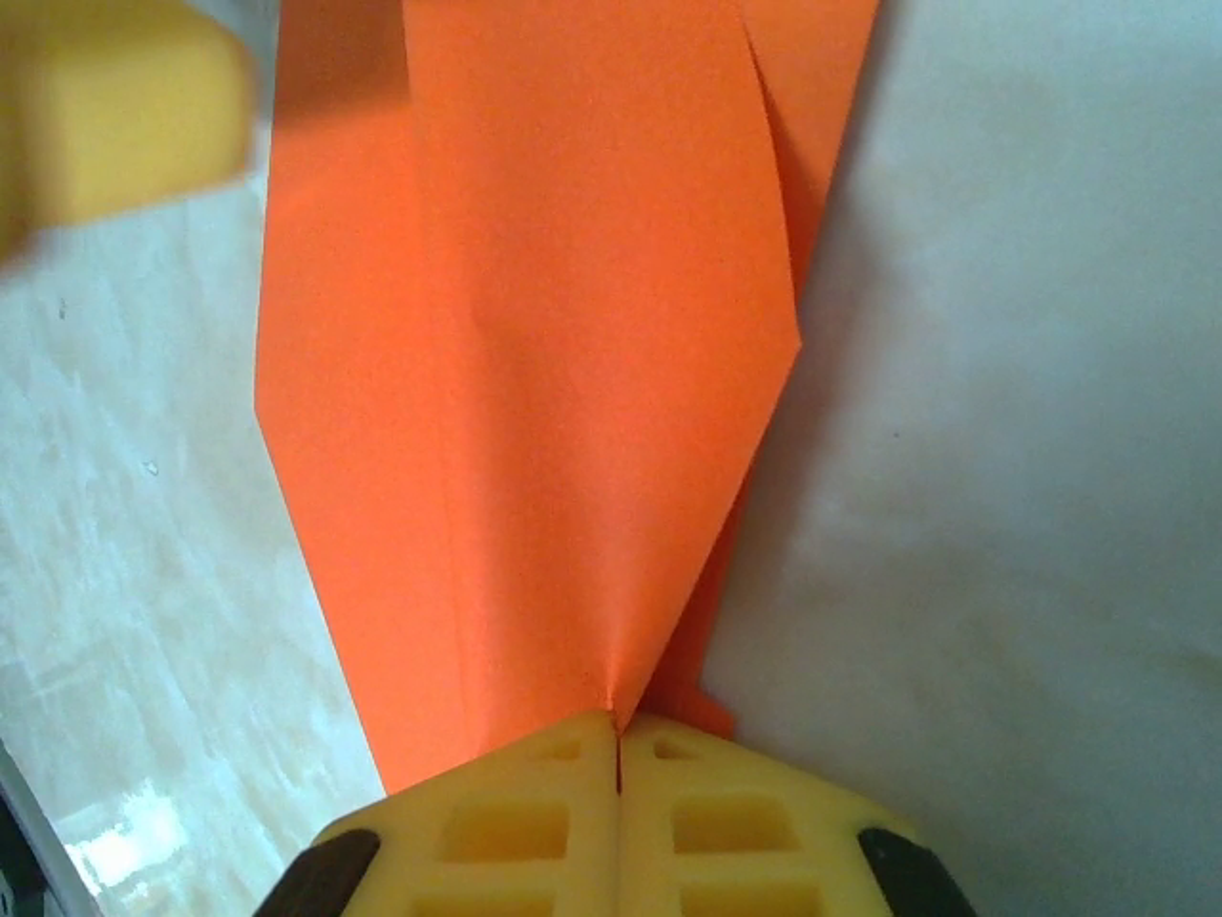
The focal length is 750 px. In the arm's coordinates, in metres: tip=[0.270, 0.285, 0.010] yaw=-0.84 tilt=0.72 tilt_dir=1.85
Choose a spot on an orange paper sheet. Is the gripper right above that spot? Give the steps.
Orange paper sheet: pixel (537, 224)
Going straight down, the gripper lands at: (624, 745)
Offset right in the picture ≈ -0.005 m
Offset up in the picture ≈ 0.062 m
Picture right, in the arm's axes = (cos(yaw), sin(yaw)) = (cos(-0.84), sin(-0.84)) = (0.667, -0.745)
Picture up, in the arm's axes = (-sin(yaw), cos(yaw)) = (0.745, 0.667)
Move = offset right * picture right + offset up * picture up = -0.005 * (0.667, -0.745) + 0.062 * (0.745, 0.667) = (0.043, 0.045) m
New position = tip + move = (0.270, 0.285) + (0.043, 0.045) = (0.313, 0.330) m
Length of the move = sqrt(0.043^2 + 0.045^2) = 0.062 m
Lined up (within 0.02 m)? 0.062 >= 0.02, so no
